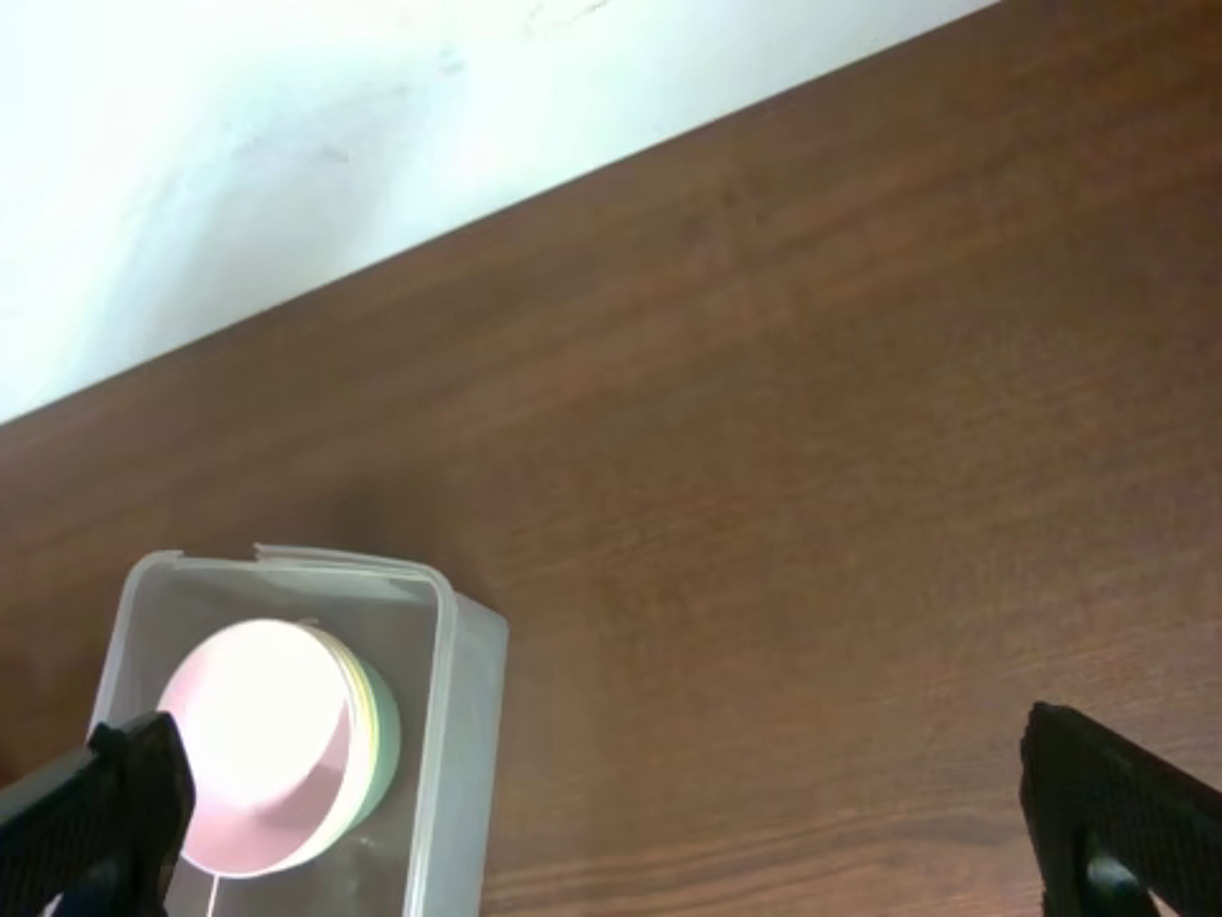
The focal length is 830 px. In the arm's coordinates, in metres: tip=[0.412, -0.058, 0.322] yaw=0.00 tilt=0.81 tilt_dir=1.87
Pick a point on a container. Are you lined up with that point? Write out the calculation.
Container: pixel (421, 839)
Spot straight below the gripper: (788, 747)
Error right in the image ≈ -0.152 m
Error up in the image ≈ -0.039 m
Image right, in the arm's axes = (cos(yaw), sin(yaw)) = (cos(0.00), sin(0.00)) = (1.000, 0.000)
Image up, in the arm's axes = (-sin(yaw), cos(yaw)) = (0.000, 1.000)
Move = error right × image right + error up × image up = -0.152 × (1.000, 0.000) + (-0.039) × (0.000, 1.000) = (-0.152, -0.039) m
New position = tip + move = (0.412, -0.058) + (-0.152, -0.039) = (0.260, -0.097) m
Length of the move = √((-0.152)² + (-0.039)²) = 0.157 m
Lined up (within 0.02 m)? 0.157 ≥ 0.02, so no
